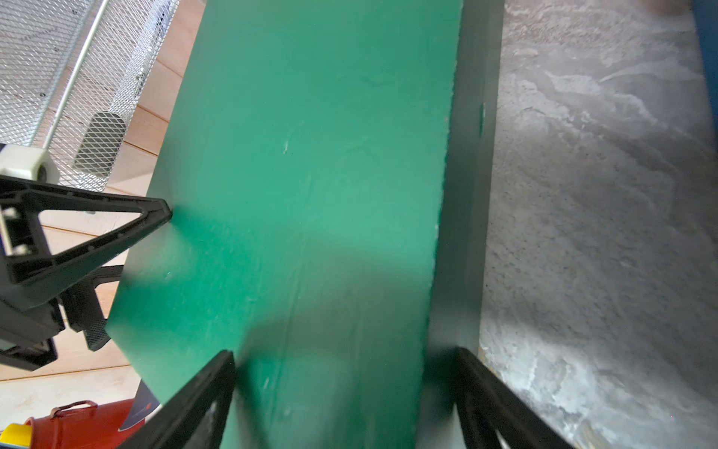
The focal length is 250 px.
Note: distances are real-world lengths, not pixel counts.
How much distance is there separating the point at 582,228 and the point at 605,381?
0.07 meters

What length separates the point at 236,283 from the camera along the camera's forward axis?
110mm

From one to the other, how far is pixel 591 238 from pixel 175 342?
22.7 cm

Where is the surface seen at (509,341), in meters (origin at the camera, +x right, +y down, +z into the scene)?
(0.096, 0.065, 0.146)

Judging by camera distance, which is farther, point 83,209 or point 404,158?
point 83,209

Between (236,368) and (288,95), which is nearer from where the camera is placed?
(236,368)

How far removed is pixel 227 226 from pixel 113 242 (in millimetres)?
74

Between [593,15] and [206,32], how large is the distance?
11.17 inches

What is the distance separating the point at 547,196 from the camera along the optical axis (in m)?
0.15

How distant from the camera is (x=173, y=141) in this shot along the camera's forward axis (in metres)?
0.20

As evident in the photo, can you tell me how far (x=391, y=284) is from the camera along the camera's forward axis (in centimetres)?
7.1

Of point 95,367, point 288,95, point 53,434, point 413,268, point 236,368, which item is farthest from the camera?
point 95,367

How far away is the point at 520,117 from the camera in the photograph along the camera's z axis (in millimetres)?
172

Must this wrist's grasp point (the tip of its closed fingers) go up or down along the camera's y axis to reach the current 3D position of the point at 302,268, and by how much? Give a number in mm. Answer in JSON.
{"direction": "up", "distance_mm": 35}

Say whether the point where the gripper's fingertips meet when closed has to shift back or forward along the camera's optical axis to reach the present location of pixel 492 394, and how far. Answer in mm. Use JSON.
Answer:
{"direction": "back", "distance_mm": 24}

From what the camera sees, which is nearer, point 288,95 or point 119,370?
point 288,95

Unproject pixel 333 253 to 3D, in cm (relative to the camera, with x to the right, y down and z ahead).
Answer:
(-0.4, 1.0, 8.4)

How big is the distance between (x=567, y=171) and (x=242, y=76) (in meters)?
0.20

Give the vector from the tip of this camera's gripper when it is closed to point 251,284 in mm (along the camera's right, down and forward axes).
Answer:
(-40, -26, 9)

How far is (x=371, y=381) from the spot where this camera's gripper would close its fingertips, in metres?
0.03

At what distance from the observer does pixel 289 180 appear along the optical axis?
0.344 ft

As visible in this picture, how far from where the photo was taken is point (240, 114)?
0.14 metres

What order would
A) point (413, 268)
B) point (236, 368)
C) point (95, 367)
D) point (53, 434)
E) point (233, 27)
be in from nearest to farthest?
1. point (413, 268)
2. point (236, 368)
3. point (233, 27)
4. point (53, 434)
5. point (95, 367)

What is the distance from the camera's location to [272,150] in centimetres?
11.7

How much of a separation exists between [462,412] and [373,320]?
0.168ft

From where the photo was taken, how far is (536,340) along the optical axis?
0.458 feet

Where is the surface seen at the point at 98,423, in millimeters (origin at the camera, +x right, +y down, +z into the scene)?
(-291, 223, 297)
